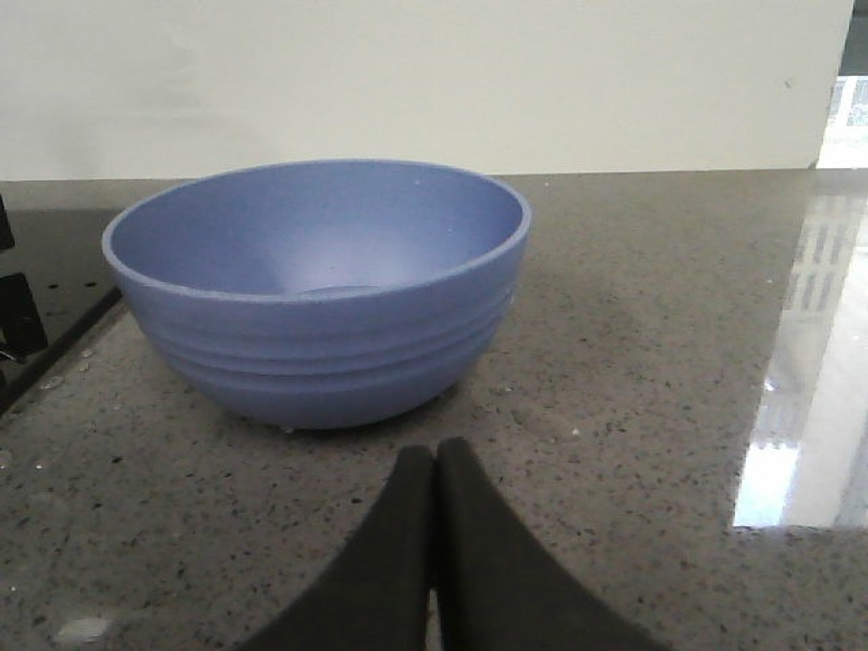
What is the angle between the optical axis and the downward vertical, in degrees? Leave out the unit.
62

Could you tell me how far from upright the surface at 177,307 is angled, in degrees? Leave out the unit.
8

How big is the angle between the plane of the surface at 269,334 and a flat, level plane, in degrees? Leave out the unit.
82

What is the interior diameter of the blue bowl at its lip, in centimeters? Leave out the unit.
14.2

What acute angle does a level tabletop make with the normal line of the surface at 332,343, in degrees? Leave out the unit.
12

